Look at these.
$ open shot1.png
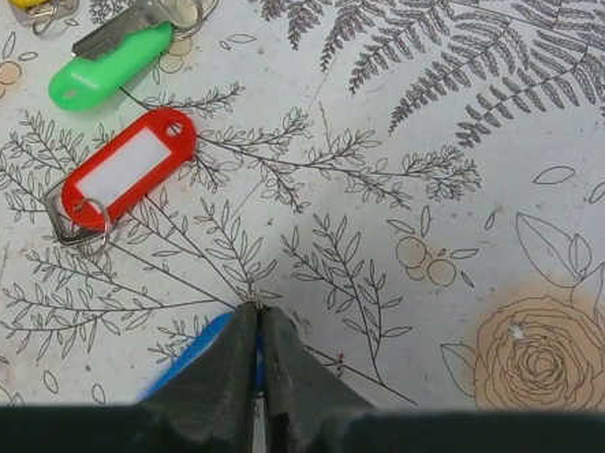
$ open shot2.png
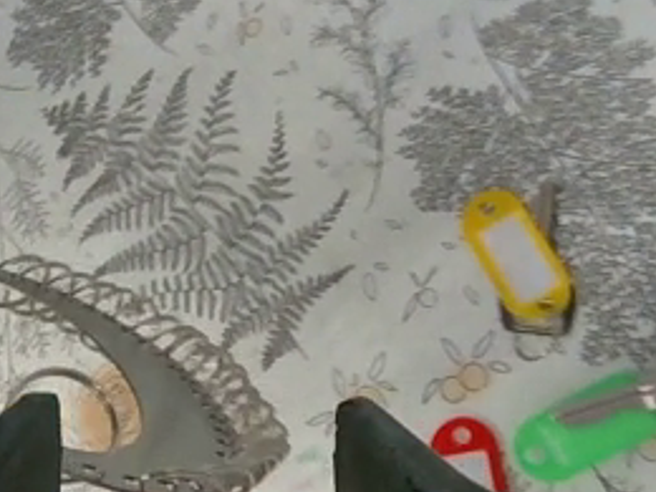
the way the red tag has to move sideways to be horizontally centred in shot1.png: right.
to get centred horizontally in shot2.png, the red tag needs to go left.
